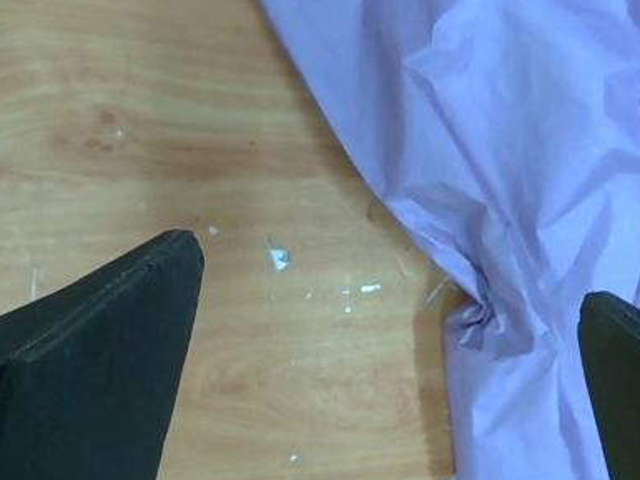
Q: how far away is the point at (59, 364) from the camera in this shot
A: Maybe 9.7 centimetres.
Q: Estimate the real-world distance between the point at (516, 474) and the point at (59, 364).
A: 23.0 centimetres or so.
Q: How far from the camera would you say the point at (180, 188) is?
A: Maybe 28.4 centimetres.
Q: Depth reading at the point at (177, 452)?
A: It's roughly 29.7 centimetres from the lens.
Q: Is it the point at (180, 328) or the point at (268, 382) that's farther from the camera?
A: The point at (268, 382), it's more distant.
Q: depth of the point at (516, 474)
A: Approximately 28.3 centimetres.
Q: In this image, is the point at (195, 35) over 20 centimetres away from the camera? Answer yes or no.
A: Yes
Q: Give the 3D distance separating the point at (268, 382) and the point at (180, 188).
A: About 8.7 centimetres apart.
